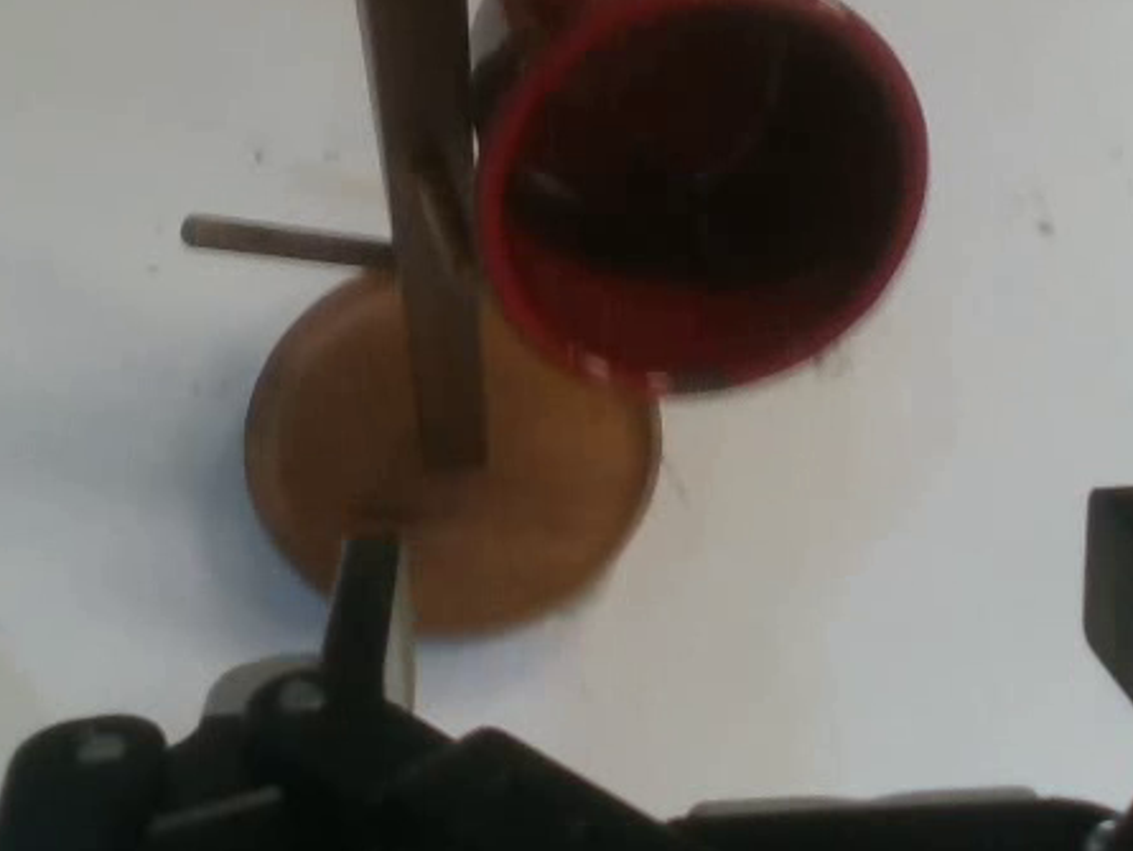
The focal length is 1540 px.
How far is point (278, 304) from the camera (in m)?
0.602
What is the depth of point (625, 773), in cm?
50.7
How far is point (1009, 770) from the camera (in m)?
0.504
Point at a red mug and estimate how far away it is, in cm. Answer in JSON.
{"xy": [703, 182], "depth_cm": 41.0}
